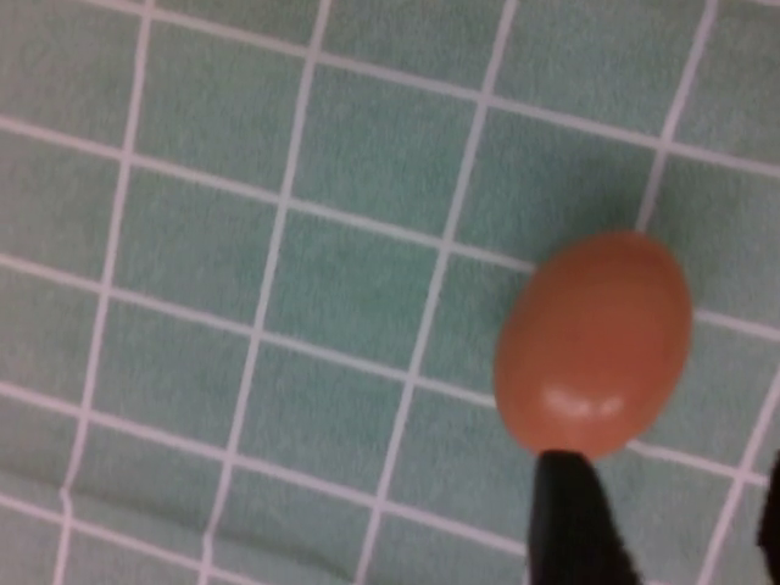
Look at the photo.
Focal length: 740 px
Not the length, the width: how wide is the egg?
a. 0.029 m
b. 0.042 m
Answer: b. 0.042 m
Estimate depth: the egg.
a. 0.042 m
b. 0.107 m
c. 0.170 m
d. 0.067 m
Answer: c. 0.170 m
